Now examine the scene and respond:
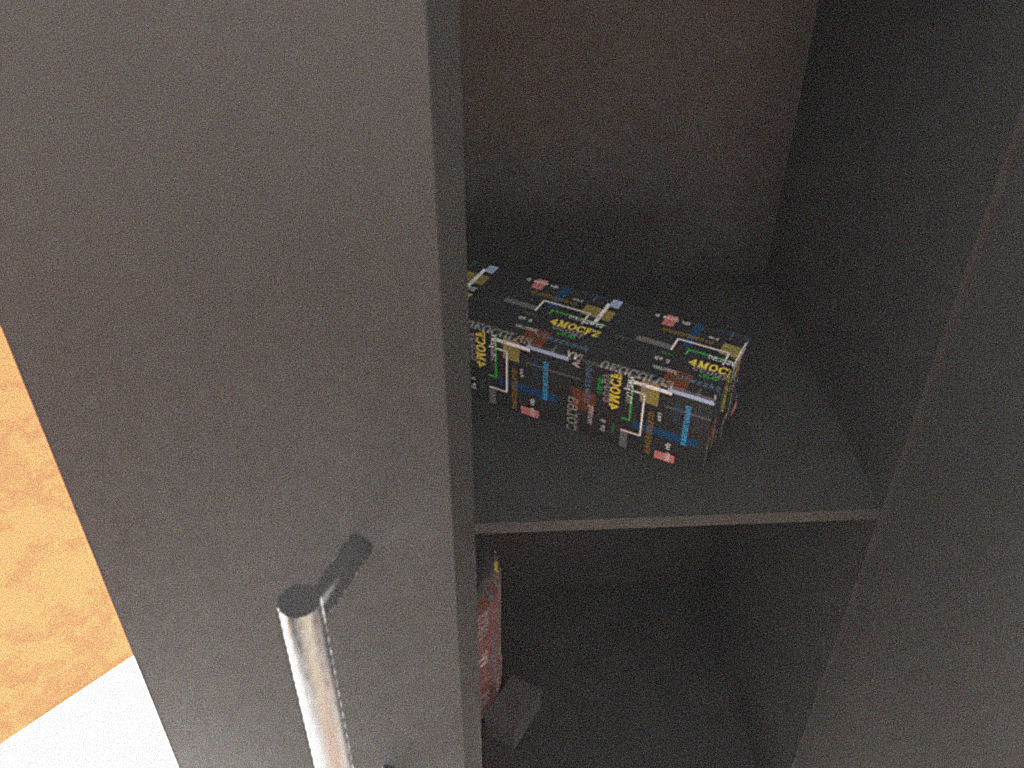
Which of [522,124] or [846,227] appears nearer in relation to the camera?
[846,227]

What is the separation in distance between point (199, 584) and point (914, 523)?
9.84 inches

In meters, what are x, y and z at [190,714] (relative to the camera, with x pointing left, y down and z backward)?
(0.128, 0.132, -0.379)

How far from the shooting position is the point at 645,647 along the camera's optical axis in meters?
0.595

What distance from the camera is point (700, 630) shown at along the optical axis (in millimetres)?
605

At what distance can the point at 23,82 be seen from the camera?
0.212m

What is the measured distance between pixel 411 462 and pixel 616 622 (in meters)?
0.405

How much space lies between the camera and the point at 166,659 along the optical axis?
1.173ft

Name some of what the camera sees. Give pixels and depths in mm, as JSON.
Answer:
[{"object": "block", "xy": [513, 711], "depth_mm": 539}]

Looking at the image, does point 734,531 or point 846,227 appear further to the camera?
point 734,531

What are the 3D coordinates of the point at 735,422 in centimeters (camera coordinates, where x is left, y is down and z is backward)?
(-9.3, 1.6, -39.7)

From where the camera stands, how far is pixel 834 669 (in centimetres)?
41.7

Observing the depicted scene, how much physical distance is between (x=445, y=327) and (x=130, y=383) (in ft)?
0.348

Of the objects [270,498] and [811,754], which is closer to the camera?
[270,498]

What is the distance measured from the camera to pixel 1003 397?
28.6 centimetres

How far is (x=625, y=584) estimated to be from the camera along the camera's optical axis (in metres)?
0.634

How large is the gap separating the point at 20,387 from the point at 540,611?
1.555 metres

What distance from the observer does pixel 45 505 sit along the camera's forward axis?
1.583m
